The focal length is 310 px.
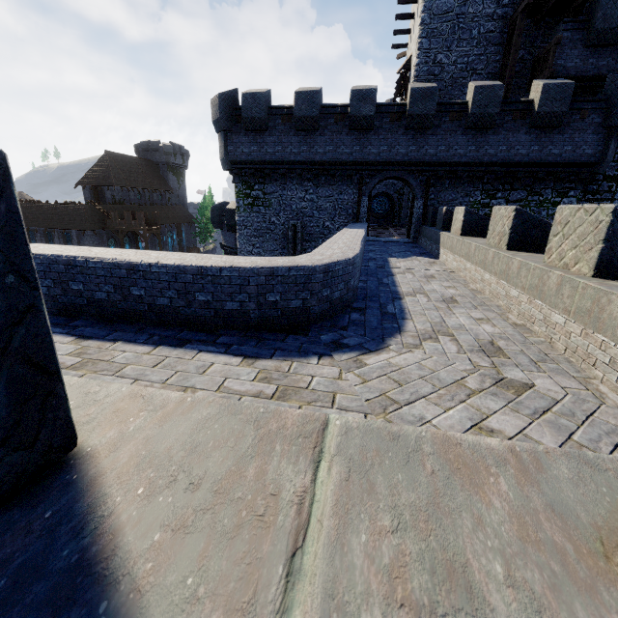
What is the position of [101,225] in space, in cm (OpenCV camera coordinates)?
(-2912, -1174, 4344)

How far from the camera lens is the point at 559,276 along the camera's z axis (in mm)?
4617

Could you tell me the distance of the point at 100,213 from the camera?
145 feet

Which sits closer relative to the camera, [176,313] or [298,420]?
[298,420]

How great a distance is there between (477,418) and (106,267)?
5.44m

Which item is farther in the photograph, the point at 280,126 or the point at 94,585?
the point at 280,126

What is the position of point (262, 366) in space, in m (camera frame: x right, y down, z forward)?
(-0.58, 0.71, 3.83)

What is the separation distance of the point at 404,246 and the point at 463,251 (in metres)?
7.07

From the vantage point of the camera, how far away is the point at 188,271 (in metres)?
4.62

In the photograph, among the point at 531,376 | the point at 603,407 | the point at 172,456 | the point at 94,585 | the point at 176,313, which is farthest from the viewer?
the point at 176,313

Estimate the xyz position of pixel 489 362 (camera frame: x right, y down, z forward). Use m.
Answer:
(2.39, 0.71, 4.10)

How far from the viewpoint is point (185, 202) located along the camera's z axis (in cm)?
6806

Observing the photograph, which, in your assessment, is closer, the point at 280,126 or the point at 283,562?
the point at 283,562

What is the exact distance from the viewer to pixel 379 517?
0.89 metres

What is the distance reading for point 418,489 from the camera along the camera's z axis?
98 centimetres

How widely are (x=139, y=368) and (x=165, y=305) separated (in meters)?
1.47

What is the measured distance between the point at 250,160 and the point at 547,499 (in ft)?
66.9

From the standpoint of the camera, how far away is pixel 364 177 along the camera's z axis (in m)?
18.1

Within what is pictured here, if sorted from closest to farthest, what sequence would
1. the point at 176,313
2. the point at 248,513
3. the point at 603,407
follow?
the point at 248,513 → the point at 603,407 → the point at 176,313

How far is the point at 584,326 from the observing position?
4.04 metres

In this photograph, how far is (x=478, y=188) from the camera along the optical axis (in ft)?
56.4

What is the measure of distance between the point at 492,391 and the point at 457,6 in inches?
992

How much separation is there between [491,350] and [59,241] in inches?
2138
